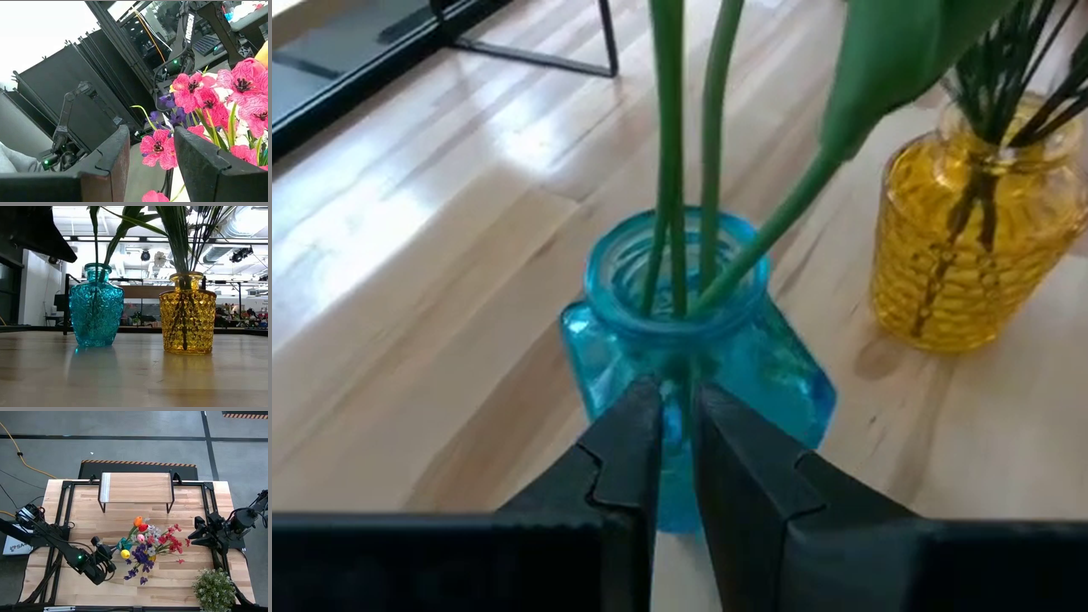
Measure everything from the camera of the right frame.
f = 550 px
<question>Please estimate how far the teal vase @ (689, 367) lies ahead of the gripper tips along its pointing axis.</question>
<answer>0.026 meters</answer>
